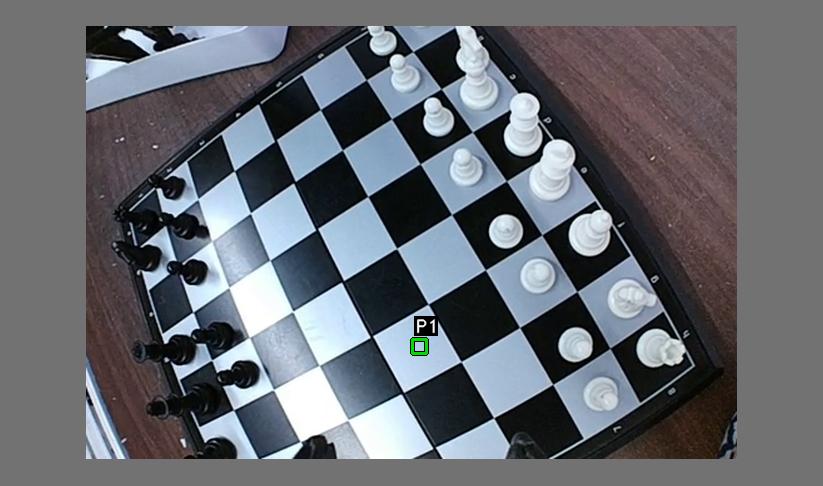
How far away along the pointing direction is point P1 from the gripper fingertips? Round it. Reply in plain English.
Around 10 cm forward.
